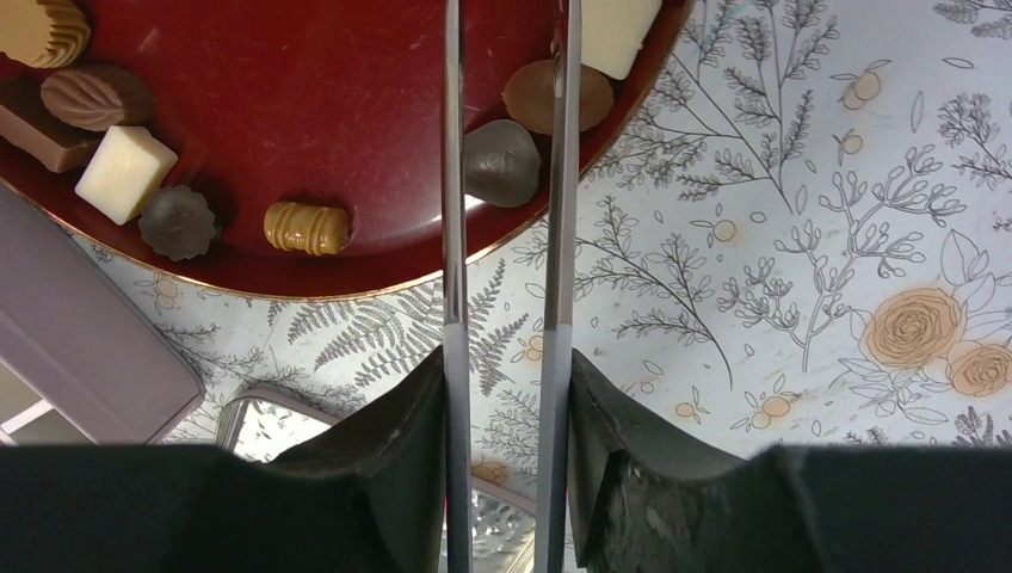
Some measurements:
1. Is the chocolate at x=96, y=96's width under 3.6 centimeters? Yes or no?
Yes.
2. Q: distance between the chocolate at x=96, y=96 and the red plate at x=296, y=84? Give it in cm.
7.2 centimeters.
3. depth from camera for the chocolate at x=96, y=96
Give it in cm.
18.9 centimeters.
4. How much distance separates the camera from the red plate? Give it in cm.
19.6 centimeters.
